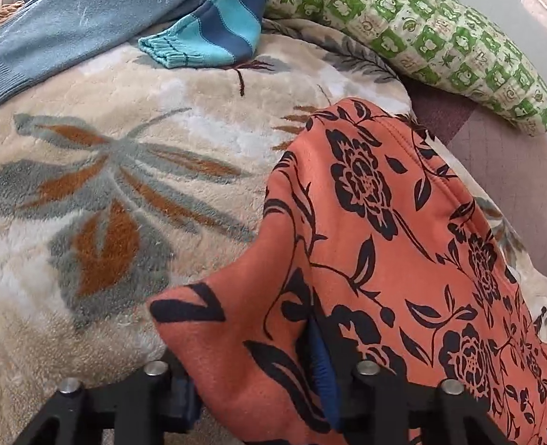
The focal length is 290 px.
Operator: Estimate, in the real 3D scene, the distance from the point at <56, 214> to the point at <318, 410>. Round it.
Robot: about 0.14 metres
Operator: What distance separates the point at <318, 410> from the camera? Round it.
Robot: about 0.08 metres
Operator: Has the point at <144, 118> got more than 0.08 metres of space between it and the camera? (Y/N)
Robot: Y
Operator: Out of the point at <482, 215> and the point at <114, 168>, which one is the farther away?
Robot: the point at <482, 215>
